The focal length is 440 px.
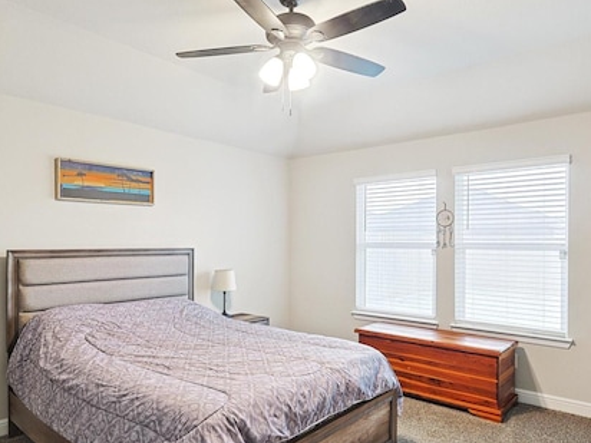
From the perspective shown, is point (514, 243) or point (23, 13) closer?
point (23, 13)

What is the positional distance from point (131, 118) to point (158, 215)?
2.82 feet

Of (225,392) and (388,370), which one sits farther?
(388,370)

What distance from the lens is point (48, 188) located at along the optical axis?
10.5 feet

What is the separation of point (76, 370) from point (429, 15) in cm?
285

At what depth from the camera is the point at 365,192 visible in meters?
4.83

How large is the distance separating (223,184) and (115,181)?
1.21 metres

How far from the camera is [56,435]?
2249 mm

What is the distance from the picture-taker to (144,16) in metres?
2.69

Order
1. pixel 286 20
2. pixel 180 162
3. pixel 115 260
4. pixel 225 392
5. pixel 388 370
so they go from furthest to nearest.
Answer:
1. pixel 180 162
2. pixel 115 260
3. pixel 388 370
4. pixel 286 20
5. pixel 225 392

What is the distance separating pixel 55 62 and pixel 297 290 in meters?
3.41

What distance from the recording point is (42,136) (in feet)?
10.4

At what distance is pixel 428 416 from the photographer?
132 inches

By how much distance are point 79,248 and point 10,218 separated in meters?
0.52

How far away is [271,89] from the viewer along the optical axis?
2783mm

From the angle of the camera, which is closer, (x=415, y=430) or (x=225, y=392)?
(x=225, y=392)

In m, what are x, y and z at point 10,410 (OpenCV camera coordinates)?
(-1.96, 1.31, 2.86)

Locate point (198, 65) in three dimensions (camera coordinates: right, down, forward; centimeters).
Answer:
(-76, -120, 345)

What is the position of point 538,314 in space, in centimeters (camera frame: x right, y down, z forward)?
(199, 78, 372)

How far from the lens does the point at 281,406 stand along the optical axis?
1.91 m

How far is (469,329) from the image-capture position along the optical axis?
4015 millimetres

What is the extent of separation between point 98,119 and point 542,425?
13.4 feet

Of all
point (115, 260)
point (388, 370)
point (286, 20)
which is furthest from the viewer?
point (115, 260)
